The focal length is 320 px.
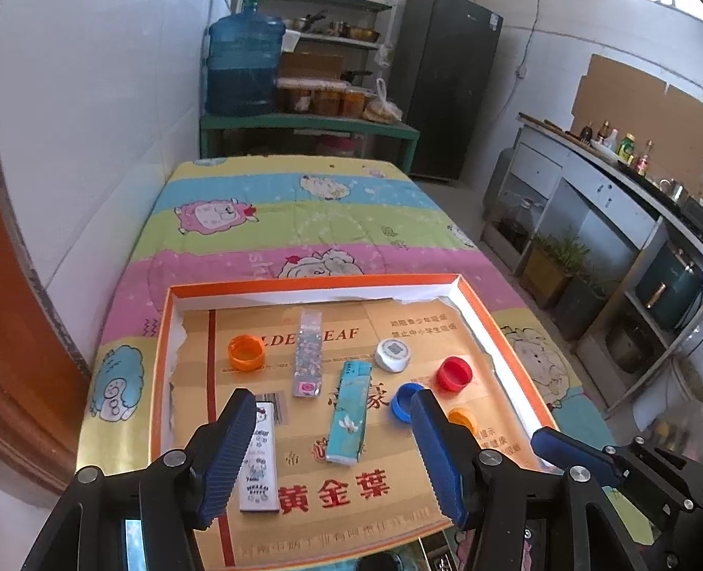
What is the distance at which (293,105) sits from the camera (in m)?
1.025

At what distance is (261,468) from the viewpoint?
0.170 meters

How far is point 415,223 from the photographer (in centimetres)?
50.0

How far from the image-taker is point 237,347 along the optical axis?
0.807 ft

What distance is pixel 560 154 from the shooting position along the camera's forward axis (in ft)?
3.594

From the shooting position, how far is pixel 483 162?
7.208 feet

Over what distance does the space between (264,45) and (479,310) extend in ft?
3.546

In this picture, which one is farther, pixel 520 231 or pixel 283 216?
pixel 520 231

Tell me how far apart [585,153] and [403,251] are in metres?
1.131

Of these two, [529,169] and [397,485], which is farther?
[529,169]

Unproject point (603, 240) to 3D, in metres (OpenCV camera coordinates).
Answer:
(1.251, -0.251, 1.206)

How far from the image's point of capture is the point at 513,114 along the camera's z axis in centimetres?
184.6

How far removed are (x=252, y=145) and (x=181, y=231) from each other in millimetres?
1565

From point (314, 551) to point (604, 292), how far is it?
55.28 inches

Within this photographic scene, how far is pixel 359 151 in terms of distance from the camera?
2.184m

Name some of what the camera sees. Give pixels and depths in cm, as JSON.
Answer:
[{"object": "Hello Kitty lighter", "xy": [259, 462], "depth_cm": 17.3}]

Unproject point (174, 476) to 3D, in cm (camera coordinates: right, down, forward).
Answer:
(-4.4, 4.7, 6.0)

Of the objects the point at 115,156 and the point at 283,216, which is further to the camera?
the point at 283,216
